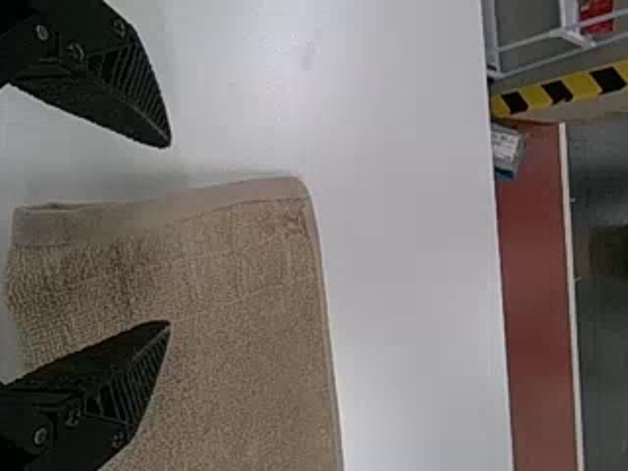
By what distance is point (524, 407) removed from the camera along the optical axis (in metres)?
2.24

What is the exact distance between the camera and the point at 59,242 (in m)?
0.19

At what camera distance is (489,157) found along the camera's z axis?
44.2 centimetres

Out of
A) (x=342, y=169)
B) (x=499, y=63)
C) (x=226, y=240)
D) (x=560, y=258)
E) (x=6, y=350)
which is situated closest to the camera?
(x=6, y=350)

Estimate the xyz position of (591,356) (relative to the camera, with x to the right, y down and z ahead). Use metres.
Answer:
(1.946, 0.847, 2.886)

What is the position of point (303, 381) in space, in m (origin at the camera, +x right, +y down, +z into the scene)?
(-0.007, 0.094, 0.274)

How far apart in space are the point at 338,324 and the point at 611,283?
3664 mm

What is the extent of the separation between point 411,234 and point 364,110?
0.11m

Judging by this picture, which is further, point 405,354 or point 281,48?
point 405,354

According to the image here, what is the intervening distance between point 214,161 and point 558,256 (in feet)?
9.08

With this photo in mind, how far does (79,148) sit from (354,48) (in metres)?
0.21

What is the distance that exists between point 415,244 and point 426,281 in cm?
3.7

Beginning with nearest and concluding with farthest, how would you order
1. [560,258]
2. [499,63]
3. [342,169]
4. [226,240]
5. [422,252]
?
[226,240] < [342,169] < [422,252] < [499,63] < [560,258]

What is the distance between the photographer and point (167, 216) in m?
0.22

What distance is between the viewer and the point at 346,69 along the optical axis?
0.31 meters

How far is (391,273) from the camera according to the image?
34.5 centimetres

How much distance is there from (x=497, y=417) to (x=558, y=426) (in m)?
2.62

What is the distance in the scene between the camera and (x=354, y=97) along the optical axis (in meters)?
0.32

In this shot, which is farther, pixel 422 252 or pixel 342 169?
pixel 422 252

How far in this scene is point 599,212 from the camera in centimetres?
301.3

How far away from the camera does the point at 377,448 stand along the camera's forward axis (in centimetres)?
33.5

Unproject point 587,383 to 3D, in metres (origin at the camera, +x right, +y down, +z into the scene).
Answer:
(1.878, 1.017, 2.825)

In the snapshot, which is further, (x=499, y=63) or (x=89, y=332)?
(x=499, y=63)
